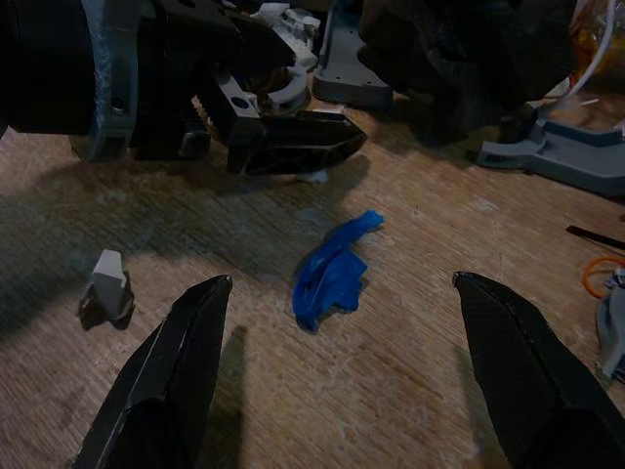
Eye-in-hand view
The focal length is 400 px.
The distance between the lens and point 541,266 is 175 millimeters.
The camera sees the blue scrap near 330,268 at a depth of 157 millimeters.
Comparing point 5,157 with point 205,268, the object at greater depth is point 5,157.
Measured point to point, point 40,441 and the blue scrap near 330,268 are 104 millimeters apart.
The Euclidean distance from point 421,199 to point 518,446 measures 140 millimeters.
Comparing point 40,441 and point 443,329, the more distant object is point 443,329.
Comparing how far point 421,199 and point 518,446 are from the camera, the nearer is point 518,446.
